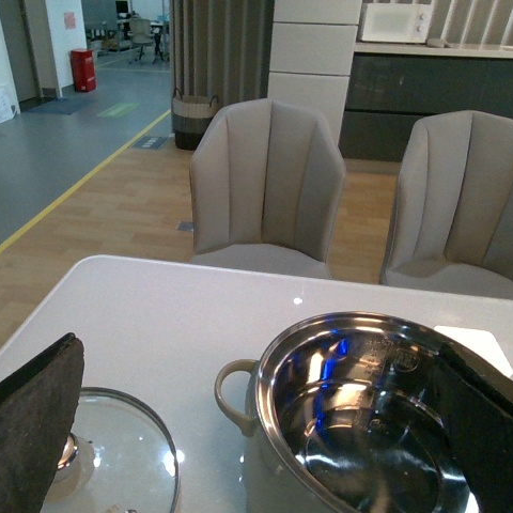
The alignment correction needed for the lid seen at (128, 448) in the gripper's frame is 4.3 in left and 14.0 in down.
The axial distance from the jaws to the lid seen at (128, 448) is 9.3 in.
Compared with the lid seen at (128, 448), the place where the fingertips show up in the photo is higher.
